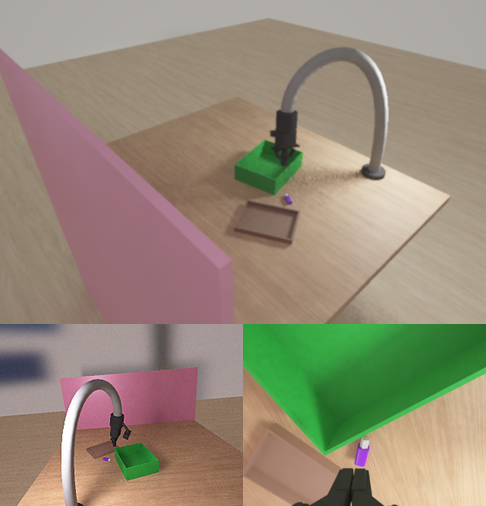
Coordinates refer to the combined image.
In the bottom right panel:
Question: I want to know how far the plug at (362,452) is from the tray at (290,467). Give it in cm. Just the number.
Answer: 14.9

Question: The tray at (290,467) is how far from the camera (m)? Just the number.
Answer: 0.253

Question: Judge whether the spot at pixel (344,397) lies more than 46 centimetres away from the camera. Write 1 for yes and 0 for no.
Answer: 0

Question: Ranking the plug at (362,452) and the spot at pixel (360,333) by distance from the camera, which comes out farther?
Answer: plug at (362,452)

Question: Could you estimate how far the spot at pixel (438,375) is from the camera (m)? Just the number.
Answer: 0.131

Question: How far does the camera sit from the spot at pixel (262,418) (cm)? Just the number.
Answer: 21.9

